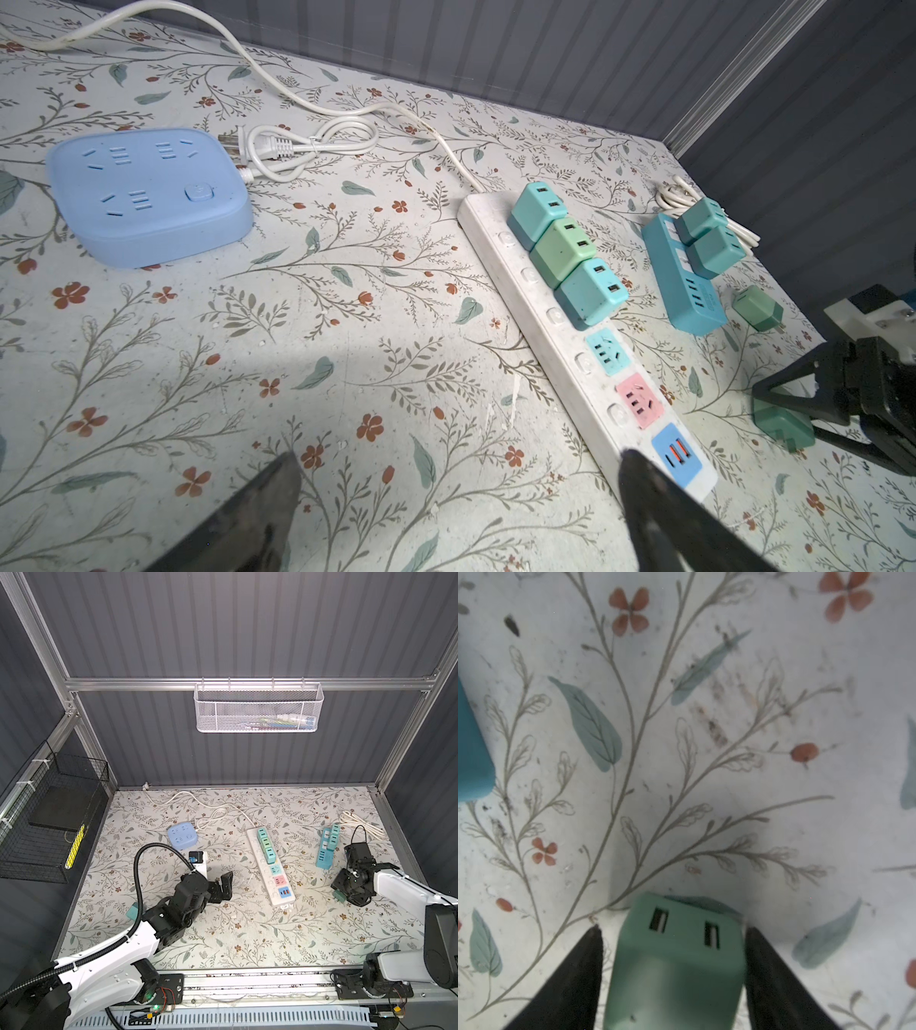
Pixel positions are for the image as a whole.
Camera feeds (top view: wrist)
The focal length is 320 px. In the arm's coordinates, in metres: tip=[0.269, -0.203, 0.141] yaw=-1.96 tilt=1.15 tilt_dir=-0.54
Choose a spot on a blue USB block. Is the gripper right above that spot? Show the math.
Blue USB block: pixel (676, 453)
Spot straight below the gripper: (386, 513)
Offset right in the picture ≈ 0.211 m
Offset up in the picture ≈ 0.037 m
Picture right, in the arm's axes = (cos(yaw), sin(yaw)) = (cos(-1.96), sin(-1.96)) = (-0.379, -0.925)
Picture up, in the arm's axes = (-sin(yaw), cos(yaw)) = (0.925, -0.379)
Move = offset right × picture right + offset up × picture up = 0.211 × (-0.379, -0.925) + 0.037 × (0.925, -0.379) = (-0.046, -0.209) m
Goal = tip + move = (0.269, -0.203) + (-0.046, -0.209) = (0.223, -0.412) m
Distance to move = √((-0.046)² + (-0.209)²) = 0.214 m
Lined up (within 0.02 m)? 0.214 ≥ 0.02, so no
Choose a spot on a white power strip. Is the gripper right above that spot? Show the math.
White power strip: pixel (560, 346)
Spot straight below the gripper: (386, 513)
Offset right in the picture ≈ 0.122 m
Offset up in the picture ≈ 0.105 m
Picture right, in the arm's axes = (cos(yaw), sin(yaw)) = (cos(-1.96), sin(-1.96)) = (-0.379, -0.925)
Picture up, in the arm's axes = (-sin(yaw), cos(yaw)) = (0.925, -0.379)
Move = offset right × picture right + offset up × picture up = 0.122 × (-0.379, -0.925) + 0.105 × (0.925, -0.379) = (0.051, -0.153) m
Goal = tip + move = (0.269, -0.203) + (0.051, -0.153) = (0.320, -0.356) m
Distance to move = √(0.051² + (-0.153)²) = 0.161 m
Lined up (within 0.02 m)? 0.161 ≥ 0.02, so no
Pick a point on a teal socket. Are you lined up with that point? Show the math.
Teal socket: pixel (607, 353)
Spot straight below the gripper: (386, 513)
Offset right in the picture ≈ 0.169 m
Offset up in the picture ≈ 0.107 m
Picture right, in the arm's axes = (cos(yaw), sin(yaw)) = (cos(-1.96), sin(-1.96)) = (-0.379, -0.925)
Picture up, in the arm's axes = (-sin(yaw), cos(yaw)) = (0.925, -0.379)
Move = offset right × picture right + offset up × picture up = 0.169 × (-0.379, -0.925) + 0.107 × (0.925, -0.379) = (0.035, -0.197) m
Goal = tip + move = (0.269, -0.203) + (0.035, -0.197) = (0.304, -0.400) m
Distance to move = √(0.035² + (-0.197)²) = 0.200 m
Lined up (within 0.02 m)? 0.200 ≥ 0.02, so no
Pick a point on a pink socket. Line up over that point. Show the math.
Pink socket: pixel (640, 400)
Spot straight below the gripper: (386, 513)
Offset right in the picture ≈ 0.191 m
Offset up in the picture ≈ 0.072 m
Picture right, in the arm's axes = (cos(yaw), sin(yaw)) = (cos(-1.96), sin(-1.96)) = (-0.379, -0.925)
Picture up, in the arm's axes = (-sin(yaw), cos(yaw)) = (0.925, -0.379)
Move = offset right × picture right + offset up × picture up = 0.191 × (-0.379, -0.925) + 0.072 × (0.925, -0.379) = (-0.006, -0.204) m
Goal = tip + move = (0.269, -0.203) + (-0.006, -0.204) = (0.263, -0.407) m
Distance to move = √((-0.006)² + (-0.204)²) = 0.204 m
Lined up already (within 0.02 m)? 0.204 ≥ 0.02, so no
